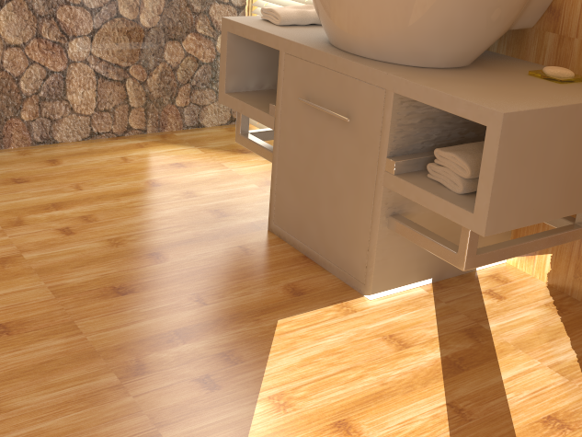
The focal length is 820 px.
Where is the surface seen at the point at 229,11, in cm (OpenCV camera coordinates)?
(-24, -81, 316)

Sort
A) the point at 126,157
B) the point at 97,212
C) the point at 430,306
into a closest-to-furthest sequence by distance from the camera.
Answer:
the point at 430,306
the point at 97,212
the point at 126,157

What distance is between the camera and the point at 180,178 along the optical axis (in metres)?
2.75

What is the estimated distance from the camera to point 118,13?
292 cm

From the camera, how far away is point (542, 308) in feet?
6.77

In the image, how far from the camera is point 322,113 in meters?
2.09

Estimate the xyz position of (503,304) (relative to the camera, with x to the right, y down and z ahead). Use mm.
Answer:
(539, 216, 2072)

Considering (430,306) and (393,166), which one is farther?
(430,306)

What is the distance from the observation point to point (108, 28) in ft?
9.59

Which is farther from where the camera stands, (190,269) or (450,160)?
(190,269)

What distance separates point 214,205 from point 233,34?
0.53 m

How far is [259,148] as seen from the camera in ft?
7.96

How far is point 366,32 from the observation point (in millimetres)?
1928

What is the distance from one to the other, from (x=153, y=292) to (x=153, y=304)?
0.07 metres

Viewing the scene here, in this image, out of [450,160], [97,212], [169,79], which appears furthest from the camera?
[169,79]

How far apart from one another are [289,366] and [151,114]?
1.65m

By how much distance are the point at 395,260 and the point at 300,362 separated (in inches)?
16.6

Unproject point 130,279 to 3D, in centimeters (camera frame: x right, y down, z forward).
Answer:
(-40, 15, 206)

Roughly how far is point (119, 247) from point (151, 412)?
75 centimetres

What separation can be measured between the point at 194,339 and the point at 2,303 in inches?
18.3

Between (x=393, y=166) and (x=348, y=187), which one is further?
(x=348, y=187)

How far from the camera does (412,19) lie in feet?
6.02

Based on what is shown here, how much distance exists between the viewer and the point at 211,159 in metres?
2.96
